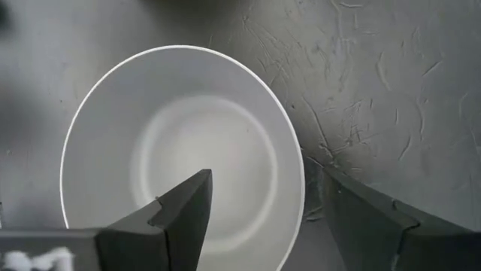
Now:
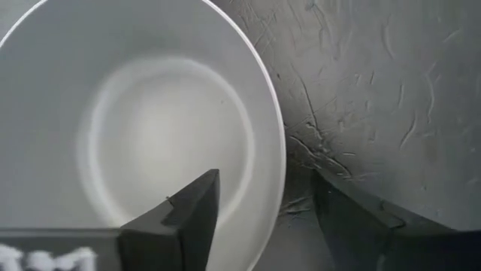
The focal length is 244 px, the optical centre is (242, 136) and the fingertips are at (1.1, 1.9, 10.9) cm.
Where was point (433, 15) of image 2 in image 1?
[417, 52]
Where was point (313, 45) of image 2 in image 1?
[320, 81]
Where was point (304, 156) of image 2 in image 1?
[320, 172]
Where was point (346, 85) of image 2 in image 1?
[350, 112]
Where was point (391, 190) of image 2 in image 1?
[395, 198]
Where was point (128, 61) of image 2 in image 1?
[172, 100]
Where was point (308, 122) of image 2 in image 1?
[320, 144]
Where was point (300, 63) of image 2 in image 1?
[310, 95]
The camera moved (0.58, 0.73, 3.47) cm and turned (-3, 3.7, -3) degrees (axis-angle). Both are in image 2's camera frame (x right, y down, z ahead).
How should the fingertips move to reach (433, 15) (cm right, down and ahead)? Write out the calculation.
Match in image 1: (417, 52)
Lens distortion: small
Without the rotation = (417, 52) rotated by (3, -3.7, 3) degrees = (401, 50)
Disparity in y = 50 - 15 = 35 px
Pixels from centre = 50 - 136 = -86 px
Depth = (focal length × move down - pixels from centre × move ahead) / disparity = (244 × 0.73 - (-86) × 3.47) / 35 = (178.12 - (-298.42)) / 35 = 476.54 / 35 = 13.6 cm
Right of the camera ≈ 10.8 cm
Down from the camera ≈ -6.8 cm
From the fingertips = (right, down, depth) - fingertips = (10.8, -6.8, 13.6) - (1.1, 1.9, 10.9) = (9.7, -8.7, 2.7) cm
Would closing now pinch that exact spot? no
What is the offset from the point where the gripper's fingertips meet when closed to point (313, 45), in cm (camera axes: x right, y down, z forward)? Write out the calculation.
Match in image 1: (320, 81)
Lens distortion: small
Without the rotation = (320, 81) rotated by (3, -3.7, 3) degrees = (307, 72)
Disparity in y = 72 - 45 = 27 px
Pixels from centre = 72 - 136 = -64 px
Depth = (focal length × move down - pixels from centre × move ahead) / disparity = (244 × 0.73 - (-64) × 3.47) / 27 = (178.12 - (-222.08)) / 27 = 400.2 / 27 = 14.8 cm
Right of the camera = (x - centre x) × depth / focal length = (313 - 242) × 14.8 / 244 = 4.3 cm
Down from the camera = (y - centre y) × depth / focal length = (45 - 136) × 14.8 / 244 = -5.5 cm
From the fingertips = (right, down, depth) - fingertips = (4.3, -5.5, 14.8) - (1.1, 1.9, 10.9) = (3.2, -7.4, 3.9) cm
Would closing now pinch that exact spot? no
